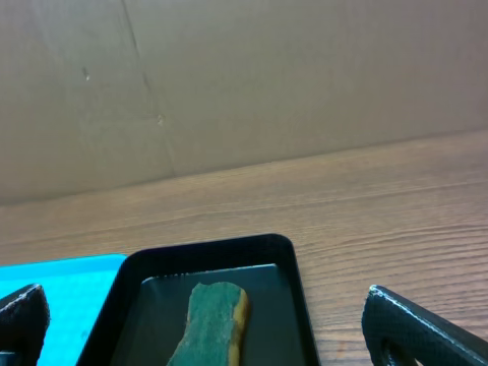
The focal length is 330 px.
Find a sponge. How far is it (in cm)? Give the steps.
Location: (219, 301)
Edges: (187, 322), (242, 332)
Apparent size = √((242 − 187)² + (332 − 322)²) = 56 px
Real size ≈ 4.8 cm
Distance from the camera = focal length × real size / apparent size = 330 × 4.8 / 56 = 28.3 cm
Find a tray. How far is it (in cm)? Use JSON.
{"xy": [137, 331], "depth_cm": 32.3}
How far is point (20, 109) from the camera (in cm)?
62.3
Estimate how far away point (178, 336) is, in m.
0.307
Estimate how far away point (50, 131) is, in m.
0.639
